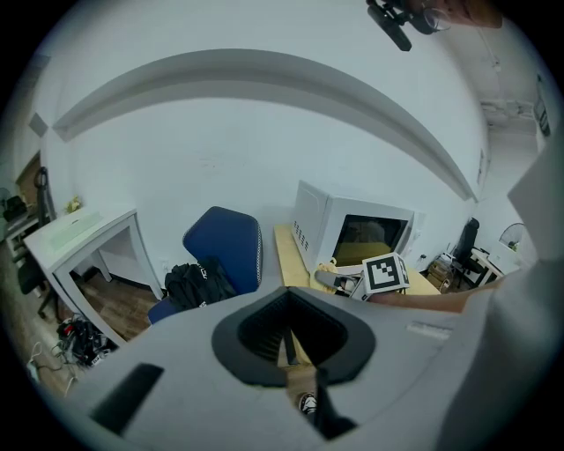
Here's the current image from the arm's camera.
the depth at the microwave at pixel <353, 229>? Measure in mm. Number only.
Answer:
318
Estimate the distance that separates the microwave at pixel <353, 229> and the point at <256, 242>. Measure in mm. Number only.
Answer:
348
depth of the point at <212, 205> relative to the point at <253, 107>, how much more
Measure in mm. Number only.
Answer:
149
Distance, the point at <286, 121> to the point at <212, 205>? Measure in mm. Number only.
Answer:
545
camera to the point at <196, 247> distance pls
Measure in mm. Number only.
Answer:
596
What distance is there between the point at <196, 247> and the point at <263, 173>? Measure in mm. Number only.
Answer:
498
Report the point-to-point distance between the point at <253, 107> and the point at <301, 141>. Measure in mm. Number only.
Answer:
276
